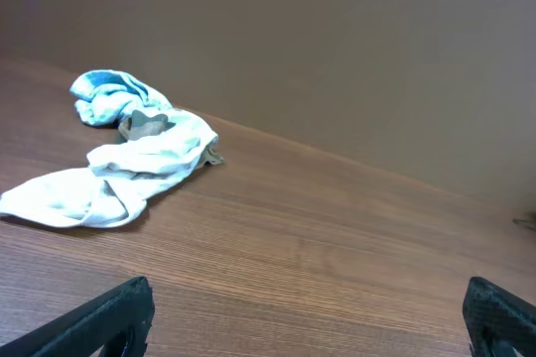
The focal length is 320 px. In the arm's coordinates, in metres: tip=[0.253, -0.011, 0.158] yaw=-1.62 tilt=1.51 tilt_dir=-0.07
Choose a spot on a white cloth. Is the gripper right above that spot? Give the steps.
White cloth: at (93, 196)
Where the gripper would land: below the image
Gap right in the image ≈ -0.158 m
Gap up in the image ≈ 0.184 m
Image right, in the arm's axes = (cos(yaw), sin(yaw)) = (cos(-1.62), sin(-1.62)) = (-0.049, -0.999)
Image up, in the arm's axes = (-sin(yaw), cos(yaw)) = (0.999, -0.049)
Move = gap right * image right + gap up * image up = -0.158 * (-0.049, -0.999) + 0.184 * (0.999, -0.049) = (0.192, 0.149) m
Goal = tip + move = (0.253, -0.011) + (0.192, 0.149) = (0.445, 0.138) m
Distance to move = sqrt(0.192^2 + 0.149^2) = 0.243 m
Lined up (within 0.02 m)? 0.243 >= 0.02, so no
